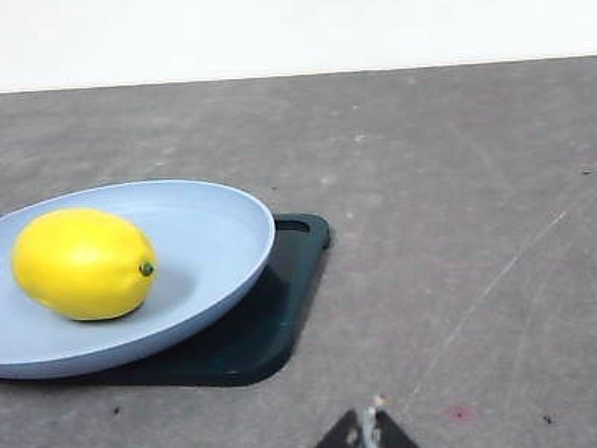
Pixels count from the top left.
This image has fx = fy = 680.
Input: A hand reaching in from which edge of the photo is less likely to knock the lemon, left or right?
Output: right
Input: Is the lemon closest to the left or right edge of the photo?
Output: left
